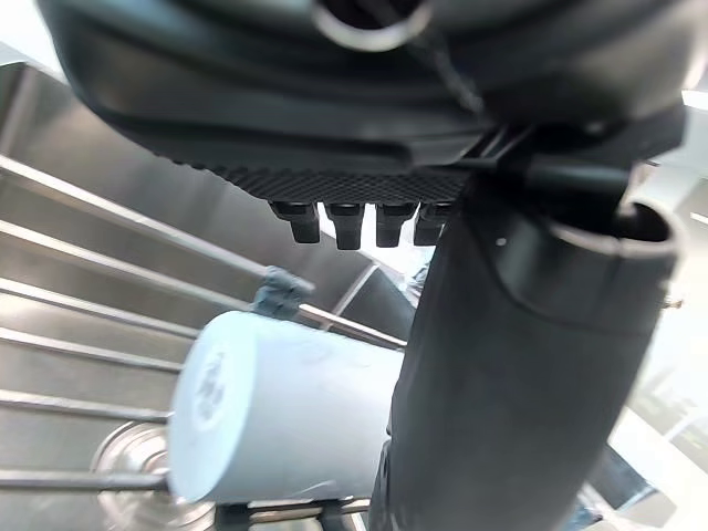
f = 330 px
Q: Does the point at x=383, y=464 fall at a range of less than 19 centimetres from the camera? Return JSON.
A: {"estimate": true}
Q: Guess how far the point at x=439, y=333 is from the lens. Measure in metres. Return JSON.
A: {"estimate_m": 0.062}
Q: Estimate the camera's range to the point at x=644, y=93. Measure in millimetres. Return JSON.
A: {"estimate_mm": 43}
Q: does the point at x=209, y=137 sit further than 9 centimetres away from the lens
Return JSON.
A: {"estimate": false}
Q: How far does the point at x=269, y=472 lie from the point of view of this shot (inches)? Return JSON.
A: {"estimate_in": 4.8}
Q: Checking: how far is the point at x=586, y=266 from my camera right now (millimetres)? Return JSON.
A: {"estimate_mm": 44}
